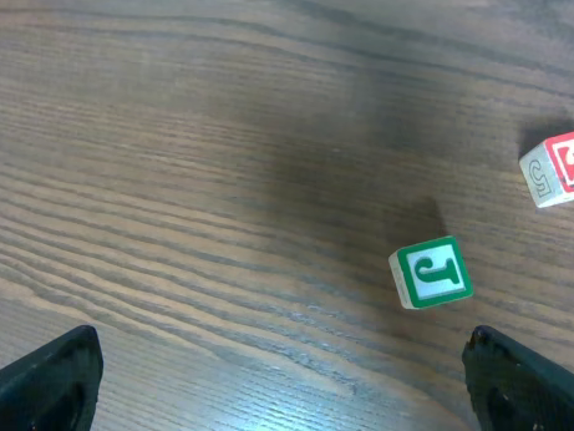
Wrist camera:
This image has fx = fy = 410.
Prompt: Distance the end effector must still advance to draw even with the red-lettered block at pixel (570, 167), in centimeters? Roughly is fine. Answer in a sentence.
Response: In the gripper's forward direction, the gap from the tips to the red-lettered block at pixel (570, 167) measures 12 centimeters.

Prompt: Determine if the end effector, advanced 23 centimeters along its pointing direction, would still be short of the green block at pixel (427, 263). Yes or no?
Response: no

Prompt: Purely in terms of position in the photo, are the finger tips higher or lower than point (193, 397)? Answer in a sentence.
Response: In the photo, the finger tips appear higher than point (193, 397).

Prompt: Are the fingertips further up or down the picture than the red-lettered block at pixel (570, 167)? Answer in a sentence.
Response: In the picture, the fingertips appear further down.

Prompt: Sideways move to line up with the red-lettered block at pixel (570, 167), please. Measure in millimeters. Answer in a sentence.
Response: The lateral move that lines the hand up with the red-lettered block at pixel (570, 167) is 145 millimeters right.

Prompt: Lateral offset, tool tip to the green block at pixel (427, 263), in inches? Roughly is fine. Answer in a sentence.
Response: The off-center distance of the green block at pixel (427, 263) from the gripper centerline is 3 inches right.

